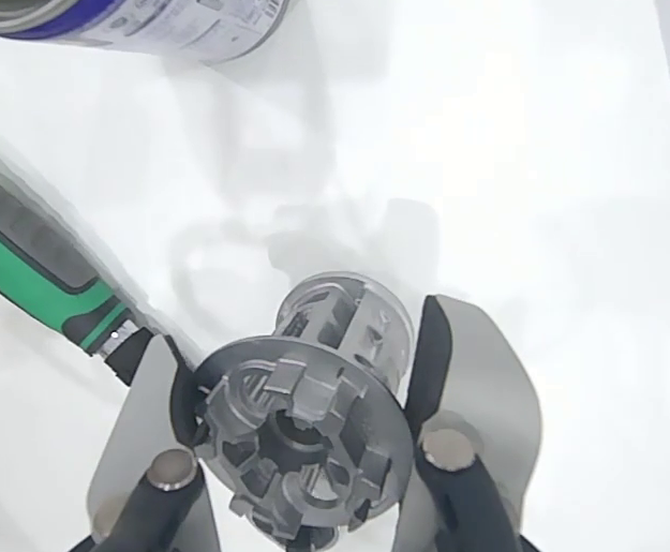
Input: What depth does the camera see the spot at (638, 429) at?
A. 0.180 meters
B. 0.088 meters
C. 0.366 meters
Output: A.
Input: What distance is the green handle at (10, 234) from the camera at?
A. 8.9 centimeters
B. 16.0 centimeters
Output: B.
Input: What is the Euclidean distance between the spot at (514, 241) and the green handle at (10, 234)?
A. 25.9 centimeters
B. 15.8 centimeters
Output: B.
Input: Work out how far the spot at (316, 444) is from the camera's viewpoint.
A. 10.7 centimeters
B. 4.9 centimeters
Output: A.
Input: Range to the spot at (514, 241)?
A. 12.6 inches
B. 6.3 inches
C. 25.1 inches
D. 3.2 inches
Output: B.
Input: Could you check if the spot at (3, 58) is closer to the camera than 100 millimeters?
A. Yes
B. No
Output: B.
